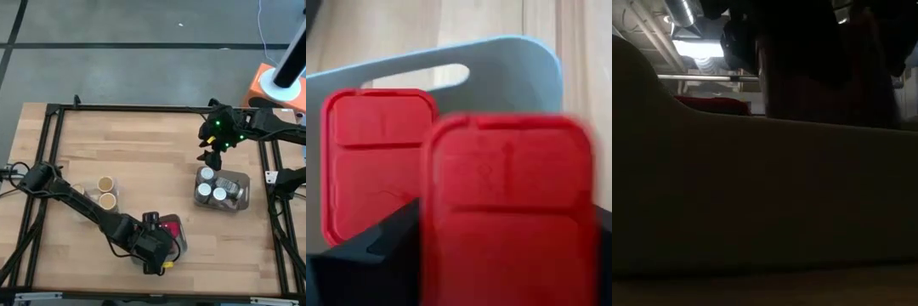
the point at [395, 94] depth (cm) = 11.3
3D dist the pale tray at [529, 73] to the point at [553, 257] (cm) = 9.8
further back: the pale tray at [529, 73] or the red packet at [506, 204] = pale tray
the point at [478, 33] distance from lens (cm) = 21.3
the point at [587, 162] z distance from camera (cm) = 7.0
